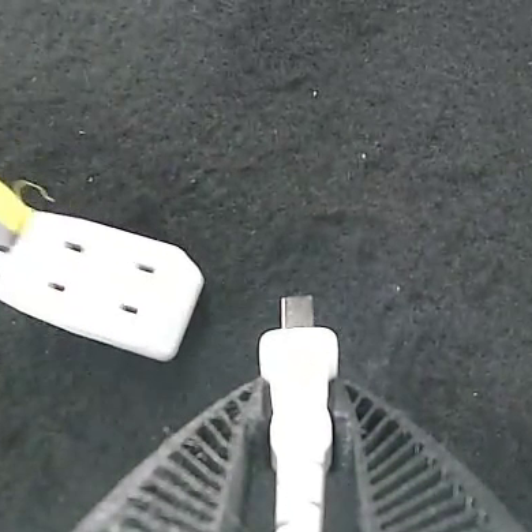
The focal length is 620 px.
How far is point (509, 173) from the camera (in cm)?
19.9
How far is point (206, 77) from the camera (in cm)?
20.9
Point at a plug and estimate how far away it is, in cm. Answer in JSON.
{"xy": [300, 416], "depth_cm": 12.2}
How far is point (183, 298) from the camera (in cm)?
17.4
